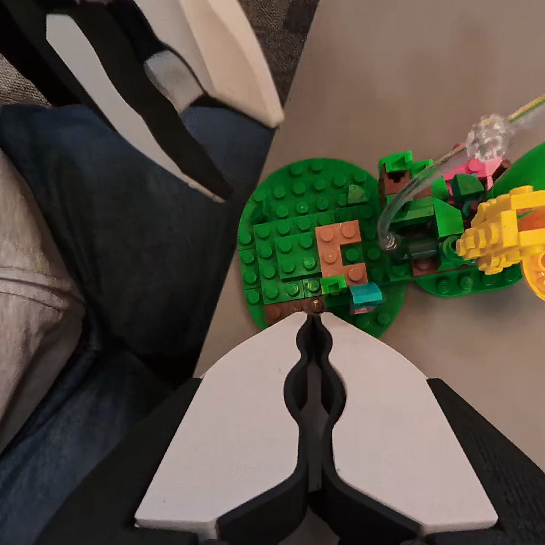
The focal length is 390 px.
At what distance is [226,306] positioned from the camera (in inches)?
6.32

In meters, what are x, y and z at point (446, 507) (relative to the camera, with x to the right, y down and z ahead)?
(0.030, 0.040, 0.057)

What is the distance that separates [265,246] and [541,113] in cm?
12.0

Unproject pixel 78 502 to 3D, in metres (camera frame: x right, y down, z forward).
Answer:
(-0.034, 0.040, 0.066)

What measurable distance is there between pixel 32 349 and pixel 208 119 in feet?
0.713

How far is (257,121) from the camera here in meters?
0.145

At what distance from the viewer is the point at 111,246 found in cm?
33.8

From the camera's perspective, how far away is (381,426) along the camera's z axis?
7.6 centimetres

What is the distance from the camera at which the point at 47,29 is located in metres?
0.183

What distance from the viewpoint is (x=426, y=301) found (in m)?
0.144

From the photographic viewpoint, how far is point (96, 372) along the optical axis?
34.2 centimetres

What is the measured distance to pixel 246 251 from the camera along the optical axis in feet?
0.524

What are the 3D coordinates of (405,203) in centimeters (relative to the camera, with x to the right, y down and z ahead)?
(4.4, -2.1, 12.7)

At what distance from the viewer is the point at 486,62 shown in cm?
16.5
